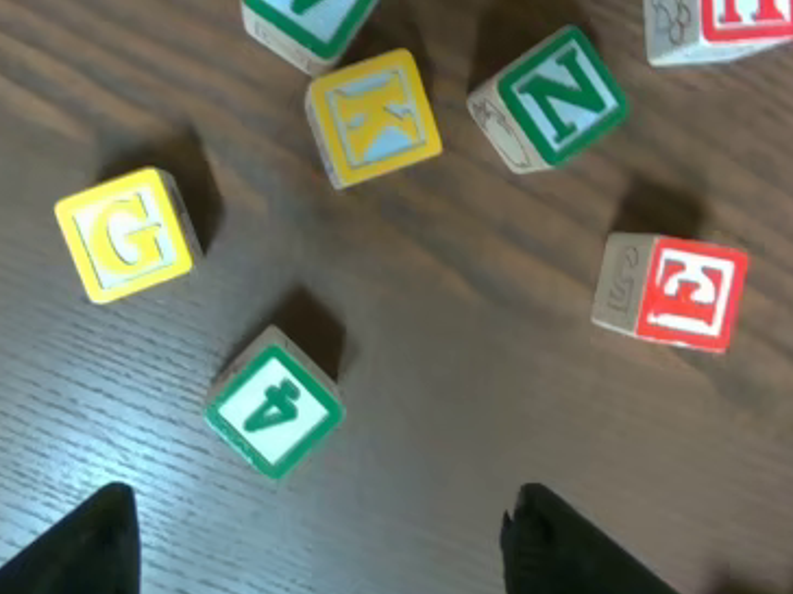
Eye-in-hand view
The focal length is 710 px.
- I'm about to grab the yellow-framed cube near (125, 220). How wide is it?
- Roughly 3.3cm.
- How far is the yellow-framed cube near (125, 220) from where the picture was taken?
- Estimated at 19.2cm.
